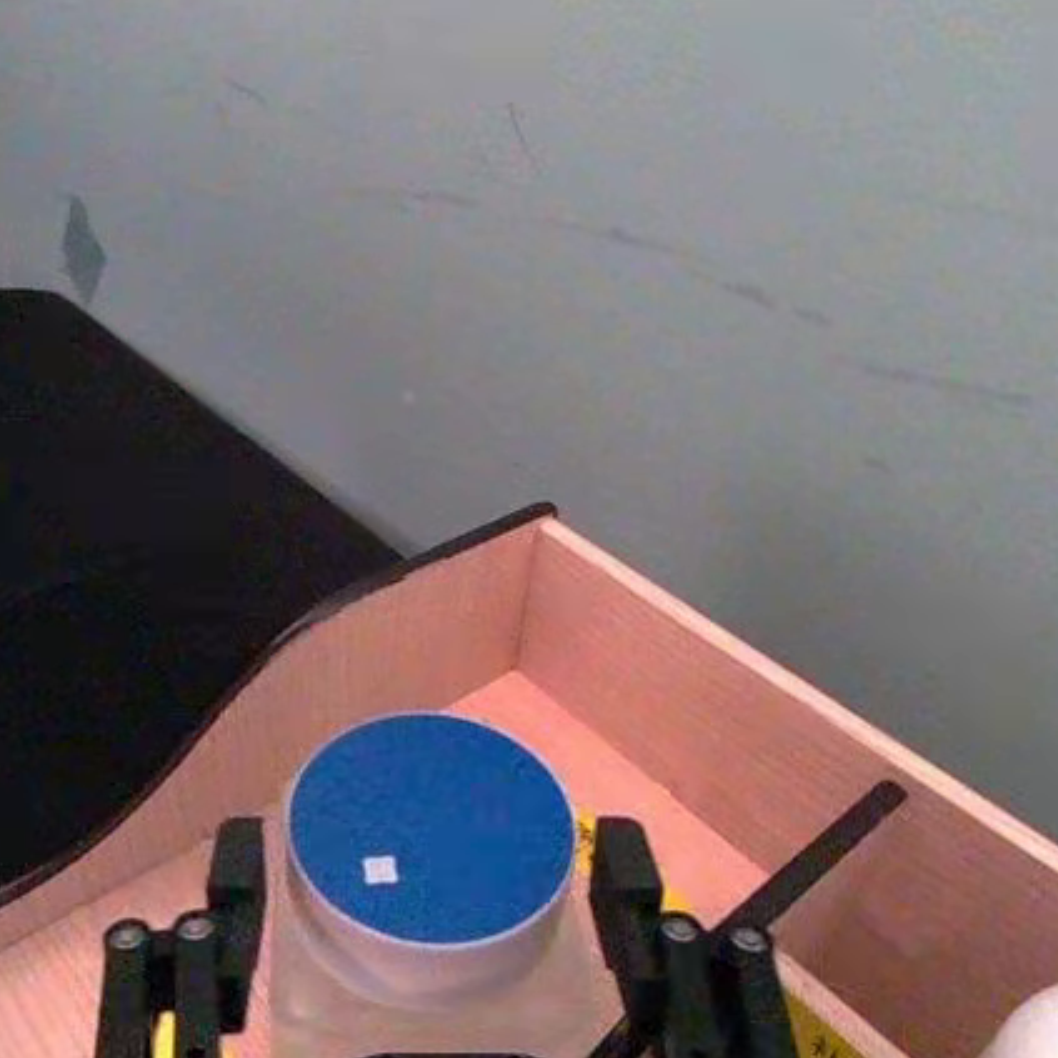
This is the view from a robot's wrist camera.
Question: the blue lid how wide
Report lengths in cm. Just the number.
Answer: 4.2

